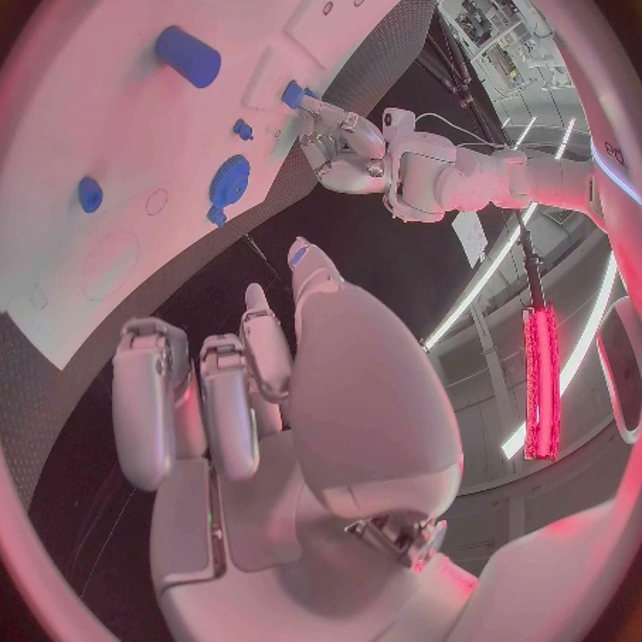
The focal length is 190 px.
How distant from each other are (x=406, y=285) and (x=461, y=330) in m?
2.465

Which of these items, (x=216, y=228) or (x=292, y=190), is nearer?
(x=216, y=228)

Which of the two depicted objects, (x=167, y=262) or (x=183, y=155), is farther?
(x=167, y=262)

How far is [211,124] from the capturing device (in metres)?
0.115

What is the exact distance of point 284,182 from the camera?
1.264 feet

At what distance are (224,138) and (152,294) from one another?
18.7 cm

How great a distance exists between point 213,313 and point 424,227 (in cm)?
109.9

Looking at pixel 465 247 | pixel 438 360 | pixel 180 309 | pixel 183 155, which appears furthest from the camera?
pixel 438 360

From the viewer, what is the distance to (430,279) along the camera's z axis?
101.7 centimetres

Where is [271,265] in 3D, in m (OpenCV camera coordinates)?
(-0.227, -0.202, 0.839)

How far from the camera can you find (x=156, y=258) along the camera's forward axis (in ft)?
0.546

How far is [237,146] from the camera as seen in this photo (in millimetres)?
169

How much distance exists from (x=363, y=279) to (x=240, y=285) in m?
0.629

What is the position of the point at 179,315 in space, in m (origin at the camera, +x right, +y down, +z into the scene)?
(-0.530, -0.014, 0.597)

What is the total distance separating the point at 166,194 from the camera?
12.5cm

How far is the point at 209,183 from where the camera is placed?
172 millimetres

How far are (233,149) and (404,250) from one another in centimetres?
99.0

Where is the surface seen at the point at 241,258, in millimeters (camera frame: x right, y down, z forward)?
(-337, -211, 751)

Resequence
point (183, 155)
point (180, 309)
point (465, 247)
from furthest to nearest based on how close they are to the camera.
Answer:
point (465, 247), point (180, 309), point (183, 155)

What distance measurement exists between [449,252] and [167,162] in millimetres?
1252

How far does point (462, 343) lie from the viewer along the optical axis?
2702 millimetres

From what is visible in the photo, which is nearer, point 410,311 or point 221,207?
point 221,207

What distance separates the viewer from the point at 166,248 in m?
0.174
